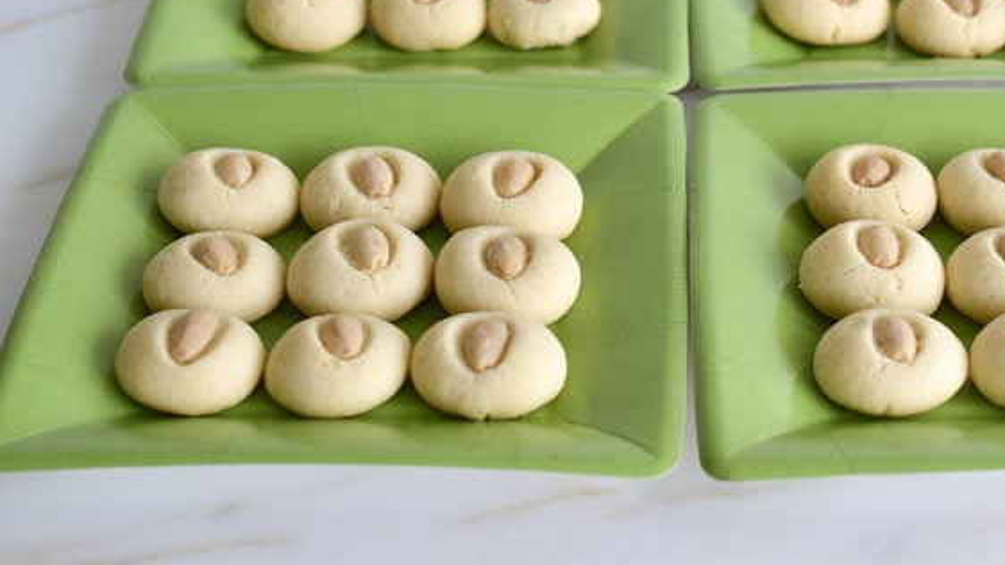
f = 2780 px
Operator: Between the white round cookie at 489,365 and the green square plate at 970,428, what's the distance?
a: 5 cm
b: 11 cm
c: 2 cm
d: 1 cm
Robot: b
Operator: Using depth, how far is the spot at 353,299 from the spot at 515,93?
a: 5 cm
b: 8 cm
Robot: b
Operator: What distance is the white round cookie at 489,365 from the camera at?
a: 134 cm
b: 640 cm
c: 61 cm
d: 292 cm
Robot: c
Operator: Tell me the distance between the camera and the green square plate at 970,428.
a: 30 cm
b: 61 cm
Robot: b
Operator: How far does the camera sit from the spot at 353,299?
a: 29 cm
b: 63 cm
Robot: b
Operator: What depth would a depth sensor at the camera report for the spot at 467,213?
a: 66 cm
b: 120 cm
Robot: a
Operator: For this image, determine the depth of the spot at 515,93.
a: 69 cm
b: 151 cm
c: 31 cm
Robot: a
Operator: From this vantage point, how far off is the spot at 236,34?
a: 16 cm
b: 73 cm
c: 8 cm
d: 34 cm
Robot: b
